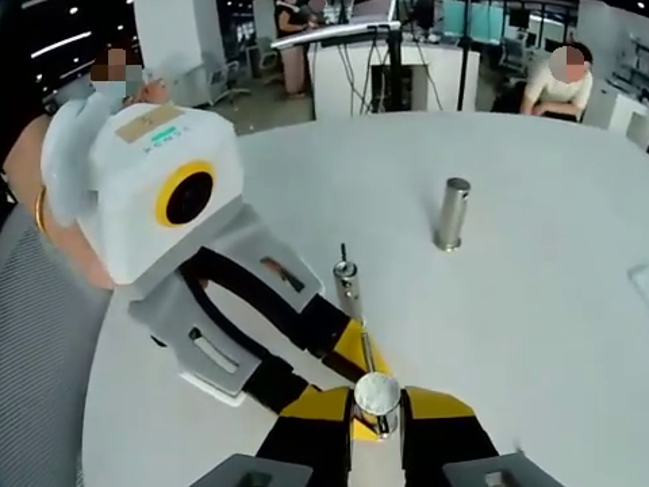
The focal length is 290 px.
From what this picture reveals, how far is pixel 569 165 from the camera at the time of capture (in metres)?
0.330

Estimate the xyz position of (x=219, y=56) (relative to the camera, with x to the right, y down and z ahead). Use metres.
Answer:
(-1.658, -2.795, 3.426)

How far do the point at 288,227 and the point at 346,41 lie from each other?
0.532 meters

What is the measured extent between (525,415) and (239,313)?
225 millimetres

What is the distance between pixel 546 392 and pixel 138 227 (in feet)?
0.798

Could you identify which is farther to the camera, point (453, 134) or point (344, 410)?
point (453, 134)

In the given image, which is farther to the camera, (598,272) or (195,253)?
(598,272)

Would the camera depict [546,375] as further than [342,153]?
No

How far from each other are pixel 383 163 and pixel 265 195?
0.155m

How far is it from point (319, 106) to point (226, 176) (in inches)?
77.20

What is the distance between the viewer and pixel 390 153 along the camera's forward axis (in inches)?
14.82

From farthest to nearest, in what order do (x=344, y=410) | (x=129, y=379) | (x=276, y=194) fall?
(x=276, y=194) > (x=129, y=379) > (x=344, y=410)

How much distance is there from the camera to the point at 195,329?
11.5cm

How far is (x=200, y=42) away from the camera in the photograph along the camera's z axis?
9.180 feet

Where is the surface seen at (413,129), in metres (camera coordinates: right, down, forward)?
(0.141, -0.192, 0.433)

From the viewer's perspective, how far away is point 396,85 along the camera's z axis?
0.718m

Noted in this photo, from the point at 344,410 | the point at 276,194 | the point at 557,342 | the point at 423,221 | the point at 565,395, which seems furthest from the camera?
the point at 276,194

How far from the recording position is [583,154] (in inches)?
14.13

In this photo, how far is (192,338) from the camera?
11.3cm

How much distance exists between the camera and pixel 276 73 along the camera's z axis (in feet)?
13.008

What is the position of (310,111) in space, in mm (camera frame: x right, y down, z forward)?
(-179, -1374, 2776)

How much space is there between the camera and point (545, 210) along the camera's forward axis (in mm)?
259

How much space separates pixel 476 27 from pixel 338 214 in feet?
5.533
